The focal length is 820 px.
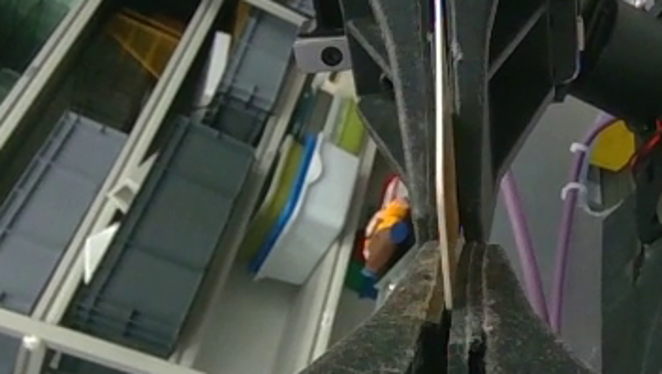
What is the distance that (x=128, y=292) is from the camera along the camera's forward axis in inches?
82.76

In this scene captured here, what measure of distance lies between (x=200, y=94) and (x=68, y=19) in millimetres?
411

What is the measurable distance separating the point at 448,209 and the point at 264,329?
2166 mm

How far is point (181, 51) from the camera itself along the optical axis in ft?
8.540

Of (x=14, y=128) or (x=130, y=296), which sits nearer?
(x=130, y=296)

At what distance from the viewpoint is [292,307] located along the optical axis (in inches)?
92.46

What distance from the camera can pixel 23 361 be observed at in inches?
76.42

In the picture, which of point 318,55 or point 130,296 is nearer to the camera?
point 318,55

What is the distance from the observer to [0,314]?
195.8 cm

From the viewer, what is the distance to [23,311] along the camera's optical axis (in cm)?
203.6

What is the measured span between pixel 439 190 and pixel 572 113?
473 millimetres

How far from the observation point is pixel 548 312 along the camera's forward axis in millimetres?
504

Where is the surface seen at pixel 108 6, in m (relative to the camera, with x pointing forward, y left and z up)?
(2.662, 0.663, 0.557)

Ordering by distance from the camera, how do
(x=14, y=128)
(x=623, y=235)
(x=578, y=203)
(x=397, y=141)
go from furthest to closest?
(x=14, y=128), (x=578, y=203), (x=623, y=235), (x=397, y=141)

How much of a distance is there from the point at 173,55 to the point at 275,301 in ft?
2.868

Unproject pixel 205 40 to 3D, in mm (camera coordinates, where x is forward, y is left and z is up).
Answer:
(2700, 380, 468)

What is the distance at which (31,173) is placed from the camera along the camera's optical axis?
7.313ft

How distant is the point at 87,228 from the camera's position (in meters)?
2.145

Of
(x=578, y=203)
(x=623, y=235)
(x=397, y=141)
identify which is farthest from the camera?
(x=578, y=203)

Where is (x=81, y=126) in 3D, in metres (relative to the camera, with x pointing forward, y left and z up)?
(2.351, 0.646, 0.165)

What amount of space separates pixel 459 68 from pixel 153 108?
92.18 inches

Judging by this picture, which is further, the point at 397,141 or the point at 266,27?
the point at 266,27
